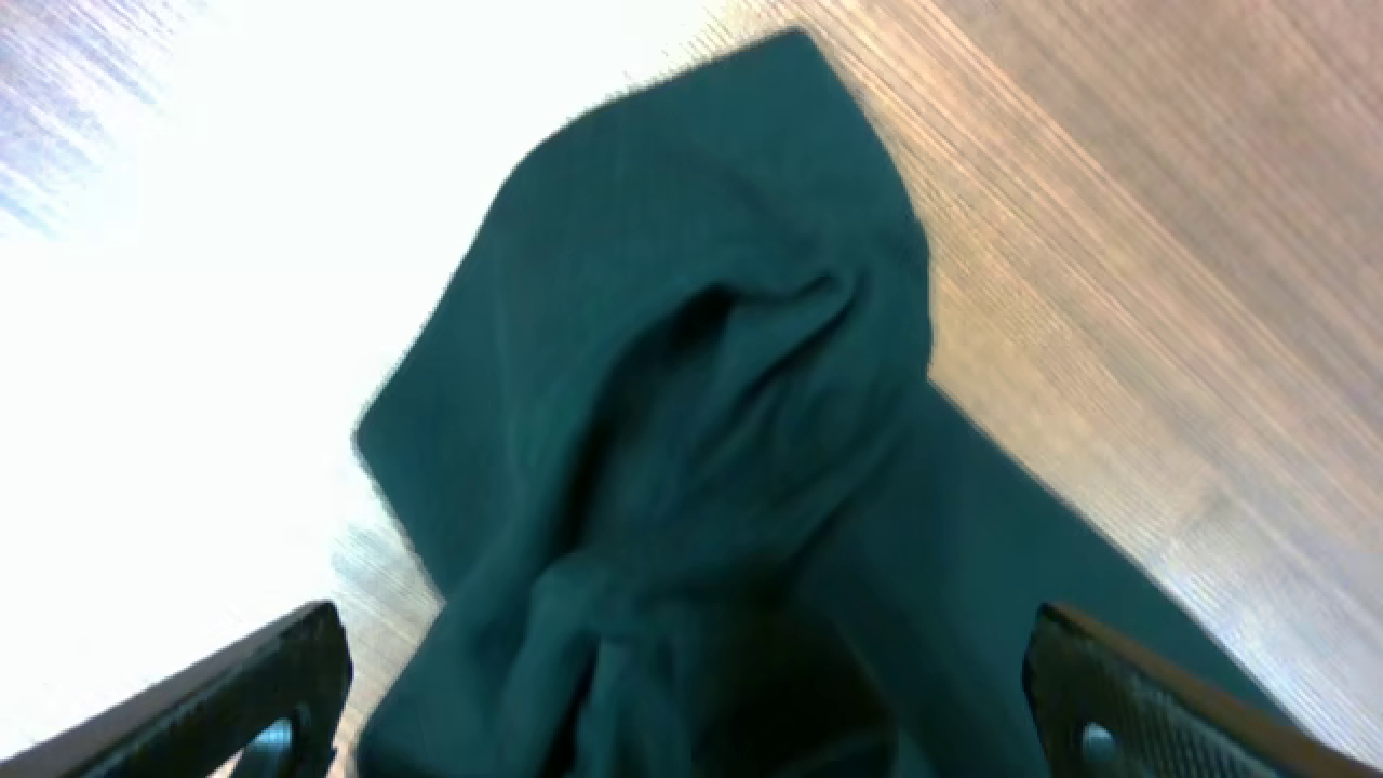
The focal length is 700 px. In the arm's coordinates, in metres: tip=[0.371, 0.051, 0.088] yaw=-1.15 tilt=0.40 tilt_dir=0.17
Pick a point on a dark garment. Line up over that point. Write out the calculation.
Dark garment: pixel (746, 558)
Spot straight below the gripper: (654, 491)
Gap right in the picture: about 0.025 m
Gap up in the picture: about -0.020 m
Picture right, in the arm's axes = (cos(yaw), sin(yaw)) = (cos(-1.15), sin(-1.15)) = (0.408, -0.913)
Picture up, in the arm's axes = (-sin(yaw), cos(yaw)) = (0.913, 0.408)
Move = gap right * picture right + gap up * picture up = 0.025 * (0.408, -0.913) + (-0.020) * (0.913, 0.408) = (-0.008, -0.031) m
New position = tip + move = (0.371, 0.051) + (-0.008, -0.031) = (0.363, 0.020) m
Distance to move = sqrt((-0.008)^2 + (-0.031)^2) = 0.032 m
Lined up to begin with (within 0.02 m)? 0.032 >= 0.02, so no
